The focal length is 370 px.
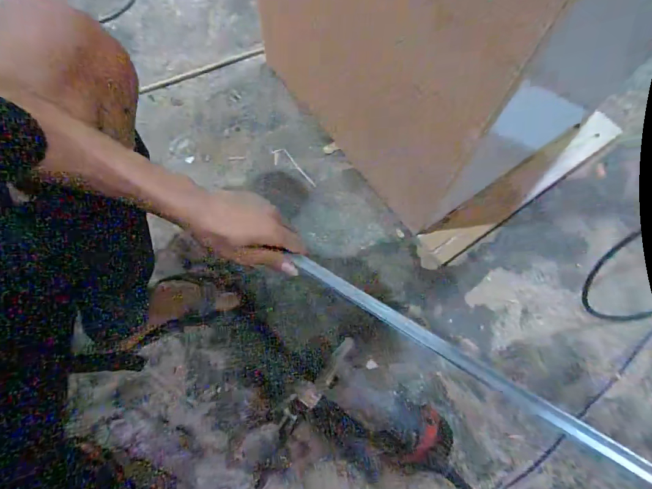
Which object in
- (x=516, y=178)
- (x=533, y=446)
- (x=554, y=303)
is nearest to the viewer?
(x=533, y=446)

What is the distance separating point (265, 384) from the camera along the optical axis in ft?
2.007

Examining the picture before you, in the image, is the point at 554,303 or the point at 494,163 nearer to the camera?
the point at 554,303

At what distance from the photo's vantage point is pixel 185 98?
0.817 metres

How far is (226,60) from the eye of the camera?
84.7cm

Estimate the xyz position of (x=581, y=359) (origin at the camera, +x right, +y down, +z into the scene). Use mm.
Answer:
(432, 193, 626)

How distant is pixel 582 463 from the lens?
1.819 ft

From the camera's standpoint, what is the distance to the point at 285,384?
24.12 inches

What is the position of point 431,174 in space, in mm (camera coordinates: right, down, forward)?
(206, -137, 726)

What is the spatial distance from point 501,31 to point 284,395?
0.870 metres

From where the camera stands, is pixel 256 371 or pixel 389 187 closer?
pixel 256 371

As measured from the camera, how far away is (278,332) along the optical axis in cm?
63.5

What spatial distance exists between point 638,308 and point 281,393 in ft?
2.041

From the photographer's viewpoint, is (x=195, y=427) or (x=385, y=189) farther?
(x=385, y=189)

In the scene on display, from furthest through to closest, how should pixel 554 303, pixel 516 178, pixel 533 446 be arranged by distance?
pixel 516 178, pixel 554 303, pixel 533 446

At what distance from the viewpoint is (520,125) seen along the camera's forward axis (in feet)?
2.595

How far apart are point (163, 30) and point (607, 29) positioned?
956 millimetres

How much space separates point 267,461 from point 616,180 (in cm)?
81.9

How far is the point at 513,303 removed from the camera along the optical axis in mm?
643

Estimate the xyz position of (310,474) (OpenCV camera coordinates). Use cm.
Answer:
(-2.3, 34.5, 55.8)

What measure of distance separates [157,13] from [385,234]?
0.770 meters

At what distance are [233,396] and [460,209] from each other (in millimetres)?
521

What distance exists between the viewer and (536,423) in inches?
22.61
